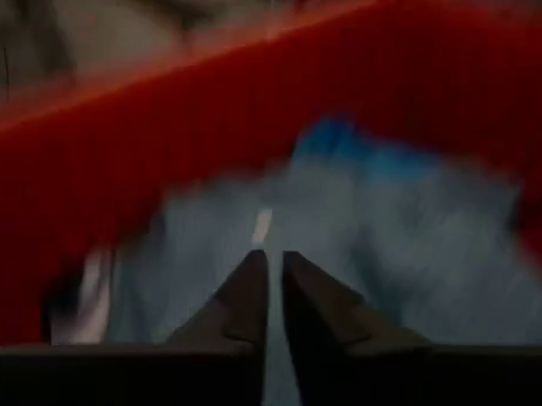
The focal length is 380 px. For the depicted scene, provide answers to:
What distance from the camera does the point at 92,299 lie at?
0.32 meters

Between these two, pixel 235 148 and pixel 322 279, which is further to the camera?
pixel 235 148

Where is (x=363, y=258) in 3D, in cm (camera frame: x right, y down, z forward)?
(6.4, 3.9, 26.6)

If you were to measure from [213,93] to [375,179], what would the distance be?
0.17 m

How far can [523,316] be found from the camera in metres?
0.28

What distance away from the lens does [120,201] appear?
0.34 metres

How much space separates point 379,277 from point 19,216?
0.27 metres

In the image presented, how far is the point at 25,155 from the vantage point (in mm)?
260

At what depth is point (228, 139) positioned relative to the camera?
384 mm

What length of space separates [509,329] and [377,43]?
32.8 centimetres

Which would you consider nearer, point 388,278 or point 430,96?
point 388,278

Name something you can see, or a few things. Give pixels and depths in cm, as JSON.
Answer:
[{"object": "teal shirt", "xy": [398, 259], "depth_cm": 26.4}]

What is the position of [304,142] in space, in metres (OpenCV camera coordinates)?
(0.039, -0.072, 0.458)

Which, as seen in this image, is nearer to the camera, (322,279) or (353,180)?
(322,279)

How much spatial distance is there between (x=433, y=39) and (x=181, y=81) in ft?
0.99

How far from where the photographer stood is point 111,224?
34.7cm

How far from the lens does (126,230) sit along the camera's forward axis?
1.187ft

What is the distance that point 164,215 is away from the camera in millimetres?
333
